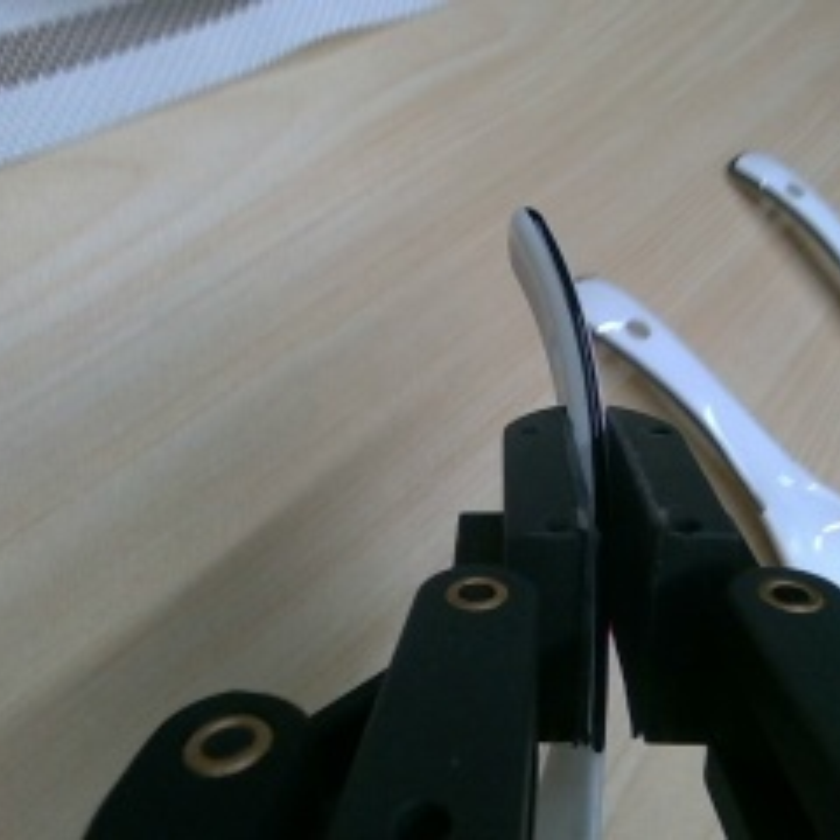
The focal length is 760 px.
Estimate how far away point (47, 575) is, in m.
0.119
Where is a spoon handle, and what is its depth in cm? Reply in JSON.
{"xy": [628, 327], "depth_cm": 18.2}
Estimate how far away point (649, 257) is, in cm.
20.6
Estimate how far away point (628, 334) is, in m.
0.179
